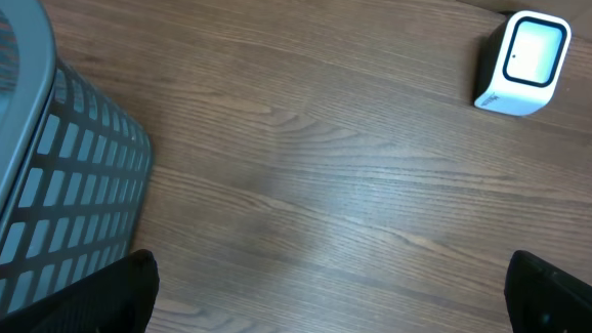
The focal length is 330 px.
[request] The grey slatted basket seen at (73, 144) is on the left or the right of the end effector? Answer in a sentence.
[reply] In the photo, the grey slatted basket is found to the left of the gripper.
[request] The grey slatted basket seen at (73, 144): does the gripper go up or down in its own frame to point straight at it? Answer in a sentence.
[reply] In the gripper's own frame, the vertical direction toward the grey slatted basket seen at (73, 144) is down.
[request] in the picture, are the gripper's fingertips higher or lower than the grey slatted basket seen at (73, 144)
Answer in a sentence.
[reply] The gripper's fingertips are lower in the picture.
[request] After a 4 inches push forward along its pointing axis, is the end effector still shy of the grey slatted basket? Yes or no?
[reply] yes
